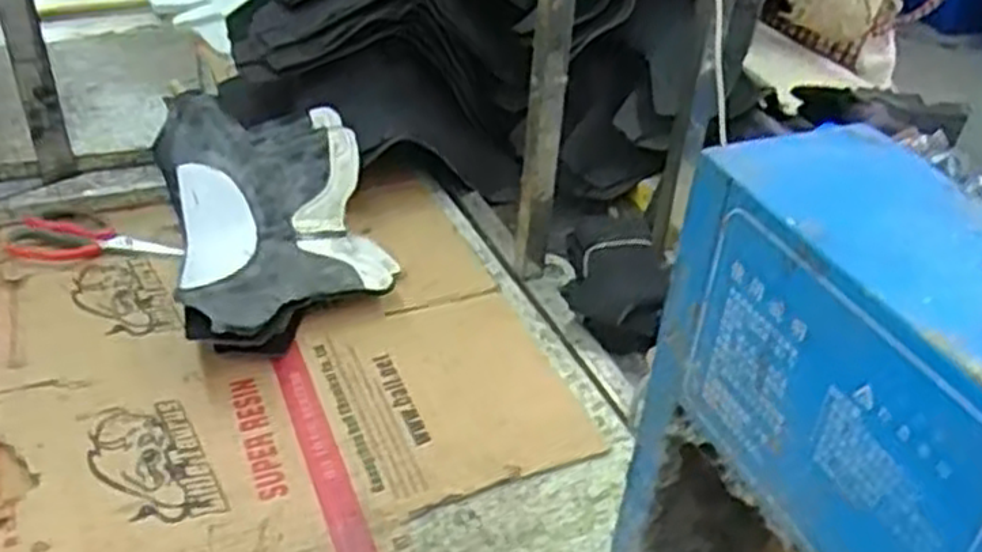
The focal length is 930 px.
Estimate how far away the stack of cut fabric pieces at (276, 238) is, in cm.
96.8
